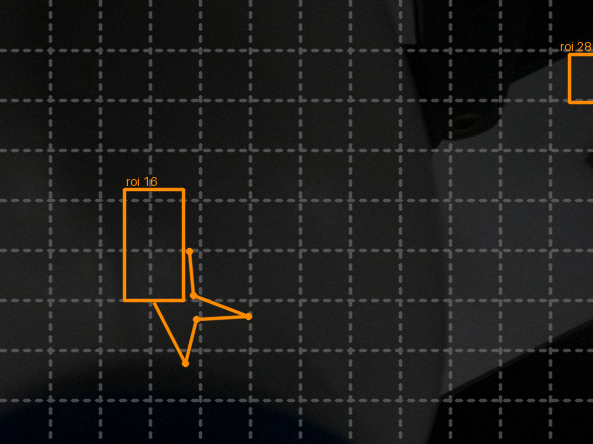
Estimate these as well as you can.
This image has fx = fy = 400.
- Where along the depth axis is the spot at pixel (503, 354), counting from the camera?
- 19.1 inches
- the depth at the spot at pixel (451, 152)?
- 13.1 inches
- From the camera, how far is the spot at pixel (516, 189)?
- 13.9 inches
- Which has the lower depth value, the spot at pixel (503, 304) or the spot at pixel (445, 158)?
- The spot at pixel (445, 158)
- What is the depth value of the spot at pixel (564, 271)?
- 16.0 inches
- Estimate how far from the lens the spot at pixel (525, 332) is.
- 18.2 inches
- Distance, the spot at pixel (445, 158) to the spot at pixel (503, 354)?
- 11.3 inches
